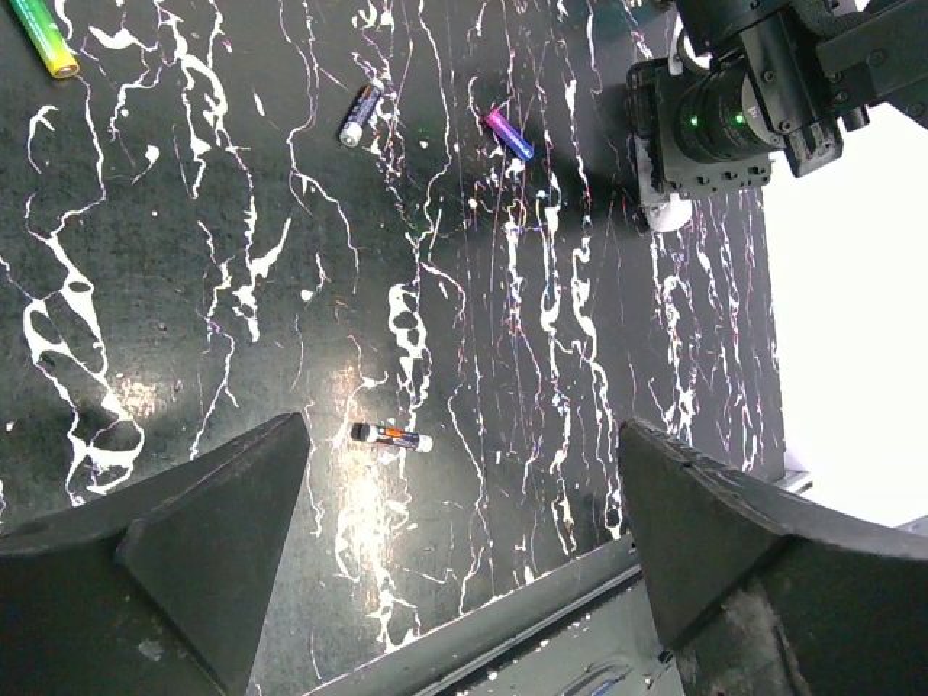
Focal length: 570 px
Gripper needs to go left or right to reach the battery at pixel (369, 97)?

Left, that's it.

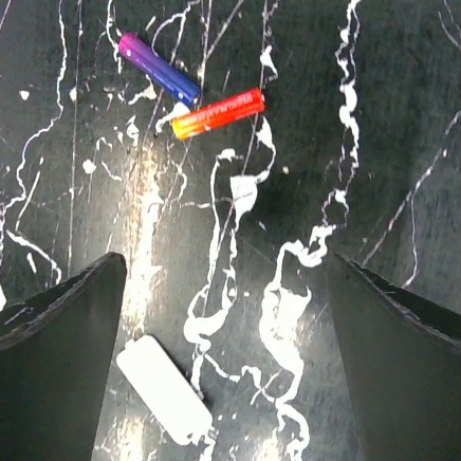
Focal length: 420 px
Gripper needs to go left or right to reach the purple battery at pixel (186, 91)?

Left, that's it.

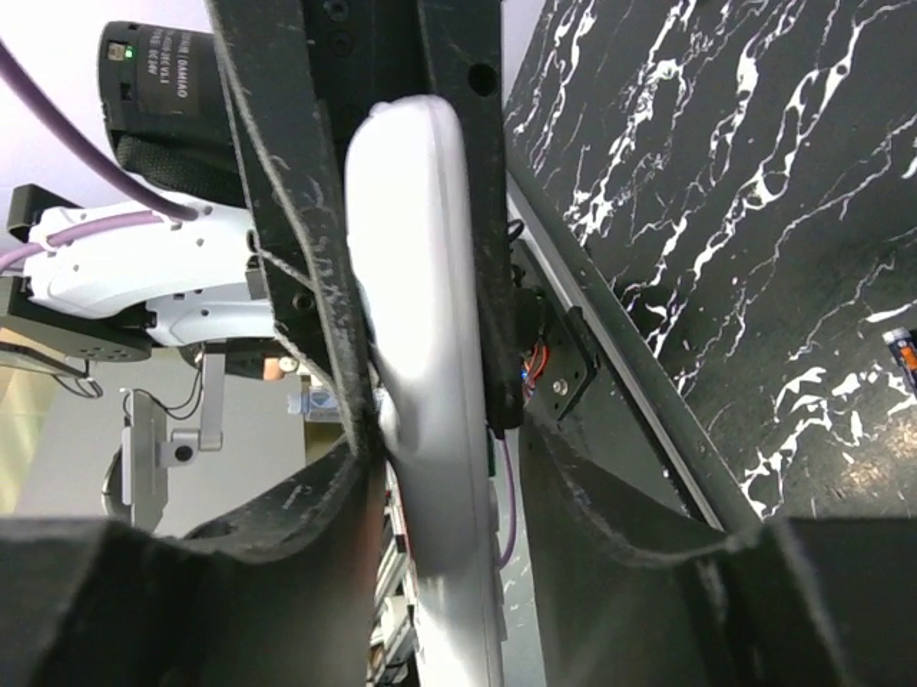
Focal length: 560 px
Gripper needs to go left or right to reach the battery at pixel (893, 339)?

Right, that's it.

